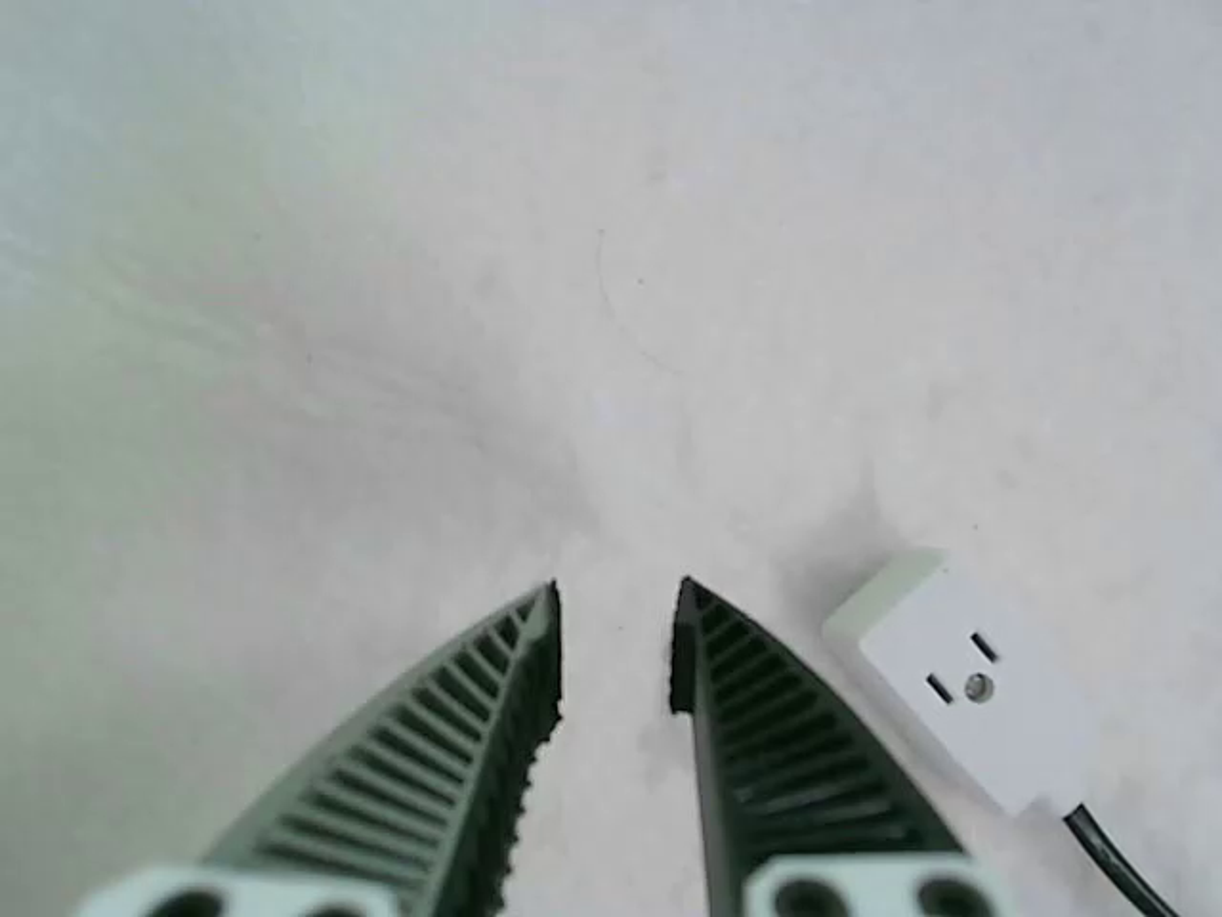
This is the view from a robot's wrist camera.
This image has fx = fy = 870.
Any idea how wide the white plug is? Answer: It measures about 1.1 inches.
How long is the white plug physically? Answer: Around 2.2 inches long.
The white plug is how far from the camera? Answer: Maybe 6.2 inches.
